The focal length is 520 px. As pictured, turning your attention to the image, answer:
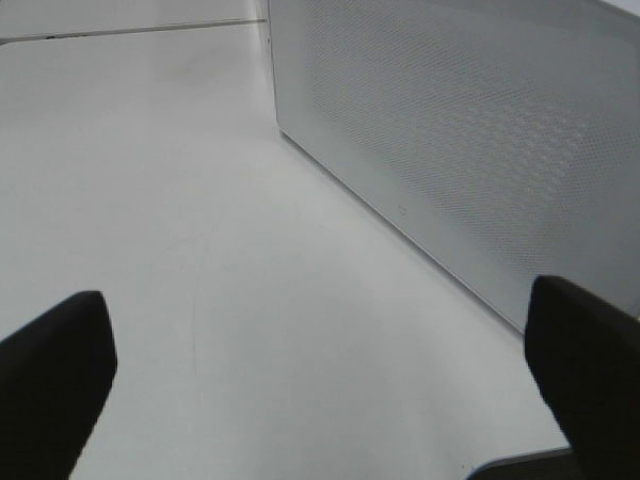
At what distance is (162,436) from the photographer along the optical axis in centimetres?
35.7

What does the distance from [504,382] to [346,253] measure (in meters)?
0.15

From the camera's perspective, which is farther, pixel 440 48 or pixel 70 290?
pixel 70 290

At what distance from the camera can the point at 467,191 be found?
35.7 centimetres

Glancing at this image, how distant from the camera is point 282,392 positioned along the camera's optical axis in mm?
375

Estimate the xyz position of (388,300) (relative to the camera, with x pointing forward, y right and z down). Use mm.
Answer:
(418, 54, 47)

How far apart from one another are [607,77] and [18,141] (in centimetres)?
53.2

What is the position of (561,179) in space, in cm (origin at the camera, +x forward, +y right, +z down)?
(29.1, 13.3, -3.3)

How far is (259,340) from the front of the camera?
1.306ft

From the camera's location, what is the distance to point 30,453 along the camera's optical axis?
0.300ft

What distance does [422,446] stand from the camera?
35.2 cm

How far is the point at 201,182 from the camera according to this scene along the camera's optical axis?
500mm

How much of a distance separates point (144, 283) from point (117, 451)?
13.0cm

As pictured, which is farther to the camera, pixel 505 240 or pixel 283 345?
pixel 283 345

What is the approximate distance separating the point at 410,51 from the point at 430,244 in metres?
0.16

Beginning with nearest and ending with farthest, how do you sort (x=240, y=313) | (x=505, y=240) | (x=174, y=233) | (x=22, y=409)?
1. (x=22, y=409)
2. (x=505, y=240)
3. (x=240, y=313)
4. (x=174, y=233)

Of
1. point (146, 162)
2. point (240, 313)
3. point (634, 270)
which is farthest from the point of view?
point (146, 162)

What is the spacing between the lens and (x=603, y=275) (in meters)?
0.30

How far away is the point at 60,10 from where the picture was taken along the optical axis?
0.70 m

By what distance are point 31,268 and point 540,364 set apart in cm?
43.3

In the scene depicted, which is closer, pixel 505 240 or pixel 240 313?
pixel 505 240

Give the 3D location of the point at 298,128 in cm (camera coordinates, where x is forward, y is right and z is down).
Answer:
(50.3, -2.1, -10.8)

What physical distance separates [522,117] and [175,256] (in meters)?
0.29
